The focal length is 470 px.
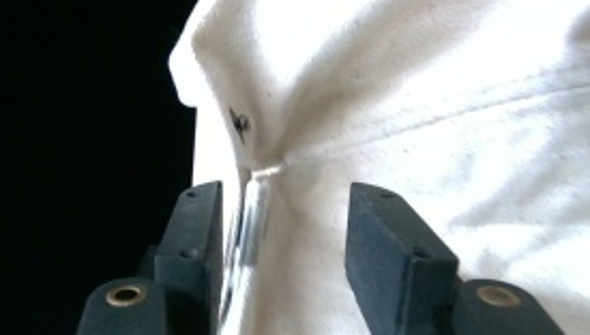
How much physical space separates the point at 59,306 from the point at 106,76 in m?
0.609

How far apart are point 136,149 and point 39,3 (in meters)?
0.408

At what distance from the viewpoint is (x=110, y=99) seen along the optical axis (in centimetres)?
115.2

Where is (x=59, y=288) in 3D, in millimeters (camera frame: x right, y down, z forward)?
(-615, 315, 1141)

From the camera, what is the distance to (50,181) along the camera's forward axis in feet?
3.596

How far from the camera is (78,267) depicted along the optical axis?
116.2 cm

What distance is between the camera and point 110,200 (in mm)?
1185

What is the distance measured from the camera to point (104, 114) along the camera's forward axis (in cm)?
114.9

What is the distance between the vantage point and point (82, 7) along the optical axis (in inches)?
42.81

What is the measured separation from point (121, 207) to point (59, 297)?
284mm

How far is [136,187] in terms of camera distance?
47.93 inches

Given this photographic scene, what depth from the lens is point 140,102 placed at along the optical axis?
3.923ft

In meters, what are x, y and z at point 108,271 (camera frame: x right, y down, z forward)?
(-0.507, 0.282, 1.208)

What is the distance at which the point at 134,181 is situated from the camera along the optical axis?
121.2 cm

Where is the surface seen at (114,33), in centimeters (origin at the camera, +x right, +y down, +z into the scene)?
(-45.1, -33.5, 113.9)

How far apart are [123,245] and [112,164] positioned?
0.741 feet

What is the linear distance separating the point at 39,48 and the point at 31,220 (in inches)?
16.30

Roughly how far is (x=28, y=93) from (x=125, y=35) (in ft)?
0.904
